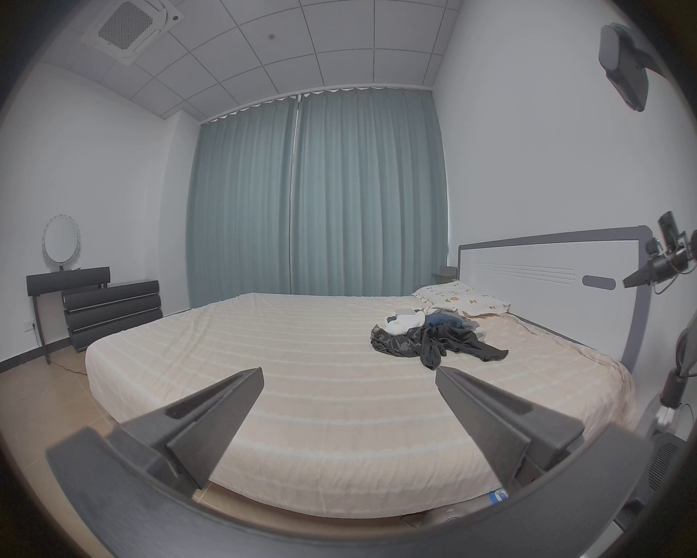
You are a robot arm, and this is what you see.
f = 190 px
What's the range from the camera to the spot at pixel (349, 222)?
1.92 meters.
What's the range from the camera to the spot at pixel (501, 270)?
0.96 meters.
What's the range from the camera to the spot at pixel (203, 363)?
0.48 meters.
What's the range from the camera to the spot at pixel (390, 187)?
1.85 meters.
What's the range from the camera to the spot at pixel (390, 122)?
1.76 meters.
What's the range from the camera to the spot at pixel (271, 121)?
1.86 meters.
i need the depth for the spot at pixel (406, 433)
0.29 meters.
